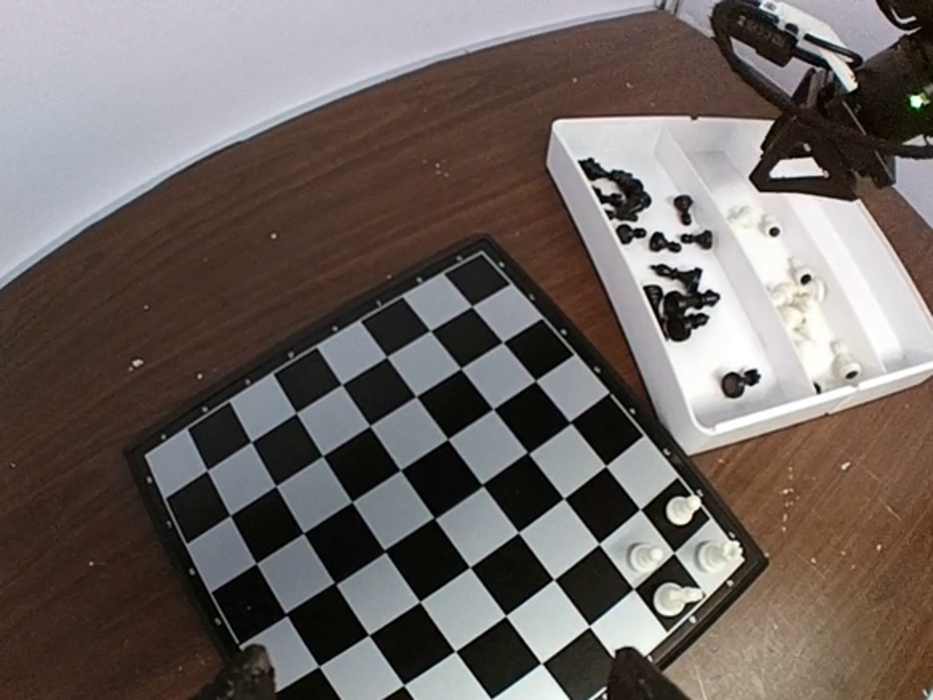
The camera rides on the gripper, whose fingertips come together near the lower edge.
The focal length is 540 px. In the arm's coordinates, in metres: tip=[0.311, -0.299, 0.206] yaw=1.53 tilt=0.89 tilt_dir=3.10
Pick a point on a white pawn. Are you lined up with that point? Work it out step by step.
White pawn: pixel (671, 598)
Where the gripper would land if lowered straight down: (444, 660)
Error right in the image ≈ 0.118 m
Error up in the image ≈ 0.026 m
Image right, in the arm's axes = (cos(yaw), sin(yaw)) = (cos(1.53), sin(1.53)) = (0.041, 0.999)
Image up, in the arm's axes = (-sin(yaw), cos(yaw)) = (-0.999, 0.041)
Move = error right · image right + error up · image up = 0.118 · (0.041, 0.999) + 0.026 · (-0.999, 0.041) = (-0.021, 0.119) m
Goal = tip + move = (0.311, -0.299) + (-0.021, 0.119) = (0.290, -0.180) m
Length of the move = √((-0.021)² + 0.119²) = 0.121 m
Lined up (within 0.02 m)? 0.121 ≥ 0.02, so no
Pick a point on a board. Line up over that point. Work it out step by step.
Board: pixel (409, 504)
Where the gripper would land if lowered straight down: (444, 660)
Error right in the image ≈ -0.018 m
Error up in the image ≈ 0.083 m
Image right, in the arm's axes = (cos(yaw), sin(yaw)) = (cos(1.53), sin(1.53)) = (0.041, 0.999)
Image up, in the arm's axes = (-sin(yaw), cos(yaw)) = (-0.999, 0.041)
Move = error right · image right + error up · image up = -0.018 · (0.041, 0.999) + 0.083 · (-0.999, 0.041) = (-0.084, -0.015) m
Goal = tip + move = (0.311, -0.299) + (-0.084, -0.015) = (0.227, -0.314) m
Length of the move = √((-0.084)² + (-0.015)²) = 0.085 m
Lined up to begin with (within 0.02 m)? 0.085 ≥ 0.02, so no
